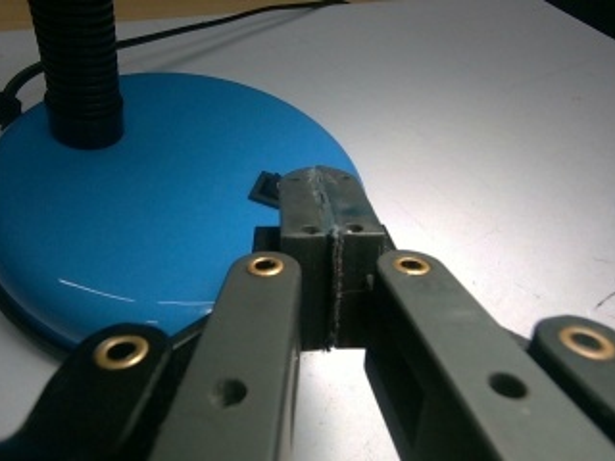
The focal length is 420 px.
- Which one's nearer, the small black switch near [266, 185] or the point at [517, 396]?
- the point at [517, 396]
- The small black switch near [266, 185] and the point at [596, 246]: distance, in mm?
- approximately 180 millimeters
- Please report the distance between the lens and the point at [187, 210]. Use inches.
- approximately 5.4 inches
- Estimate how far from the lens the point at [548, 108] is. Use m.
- approximately 0.320 meters
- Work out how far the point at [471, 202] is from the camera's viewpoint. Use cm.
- approximately 21.9 centimeters
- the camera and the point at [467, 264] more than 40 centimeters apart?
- nope
